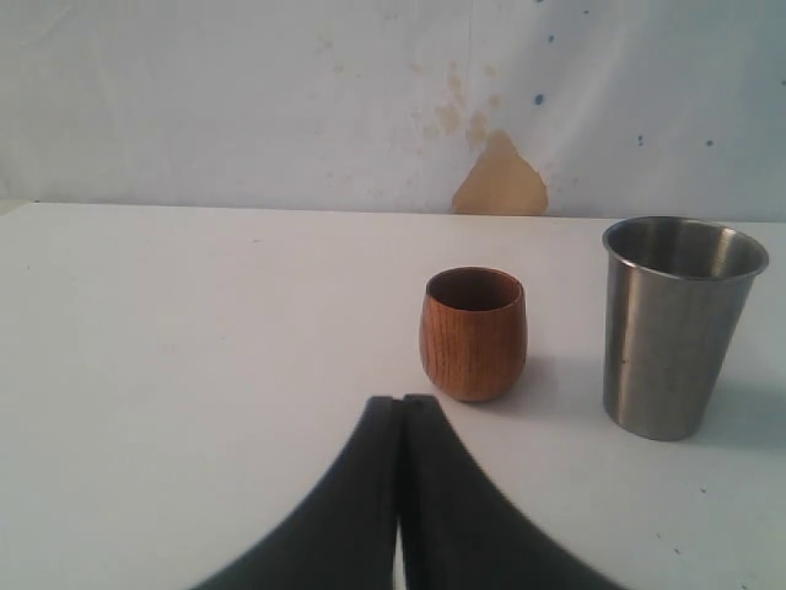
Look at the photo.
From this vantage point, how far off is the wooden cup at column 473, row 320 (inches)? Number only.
15.4
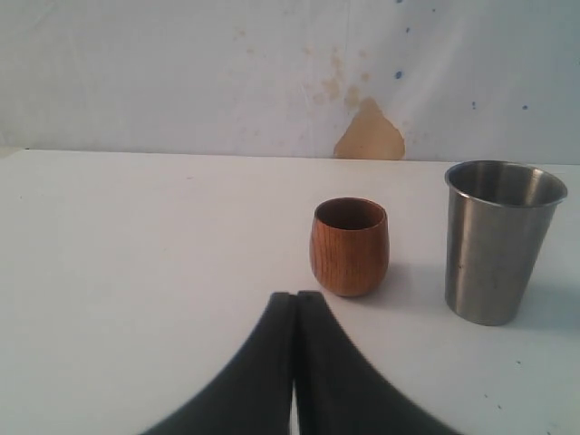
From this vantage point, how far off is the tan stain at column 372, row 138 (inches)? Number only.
27.0
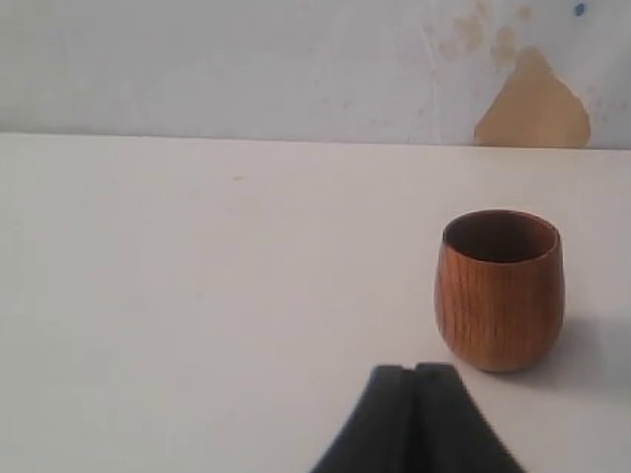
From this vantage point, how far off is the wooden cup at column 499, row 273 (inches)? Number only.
15.4
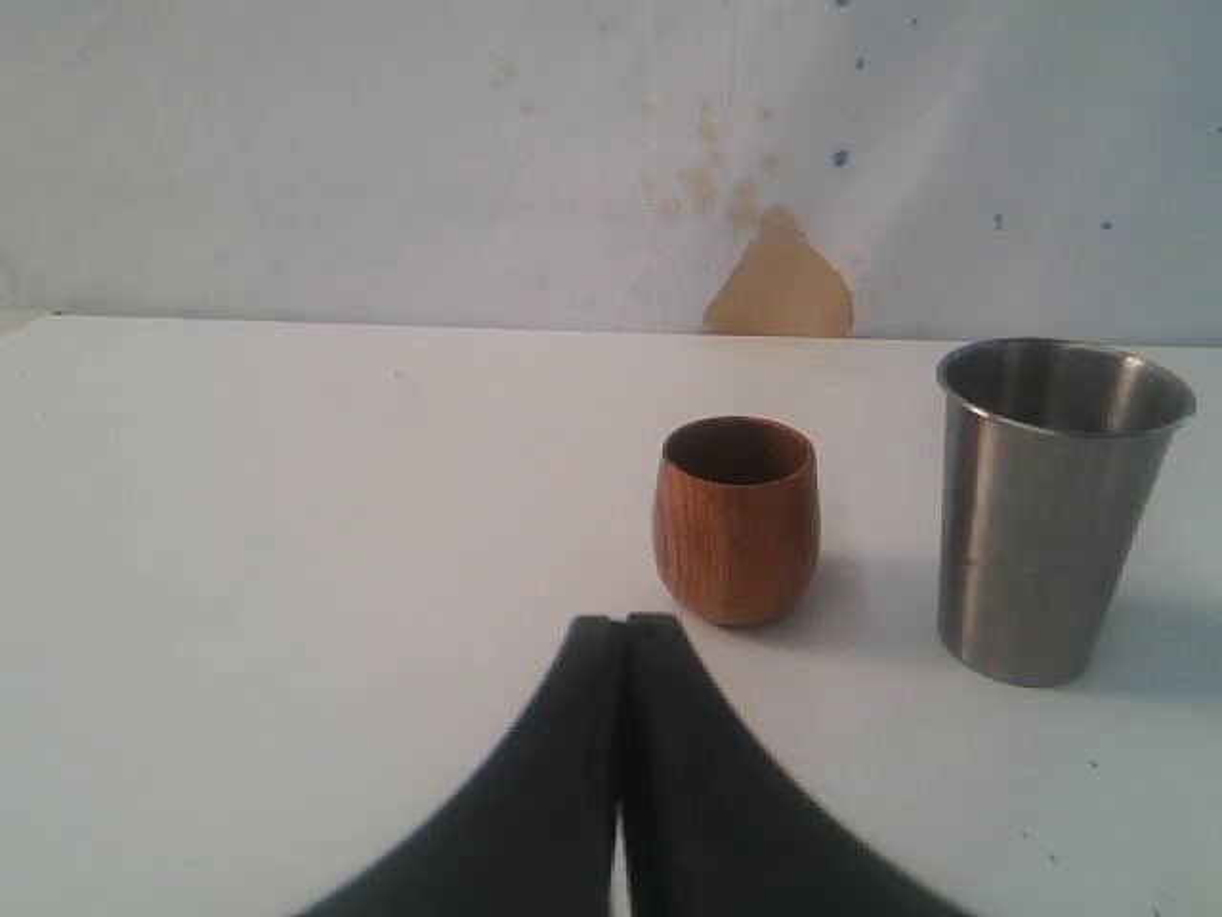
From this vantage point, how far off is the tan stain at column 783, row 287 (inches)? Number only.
26.9
